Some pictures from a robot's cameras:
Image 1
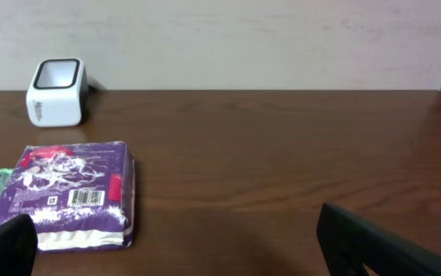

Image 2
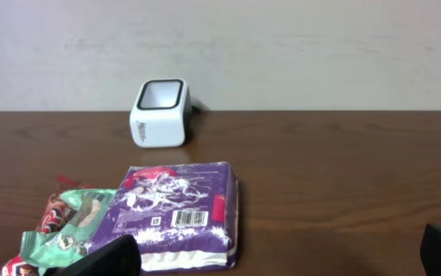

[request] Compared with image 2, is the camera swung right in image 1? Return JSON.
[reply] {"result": "yes"}
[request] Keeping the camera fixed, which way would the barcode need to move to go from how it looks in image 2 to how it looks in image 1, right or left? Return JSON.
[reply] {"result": "left"}
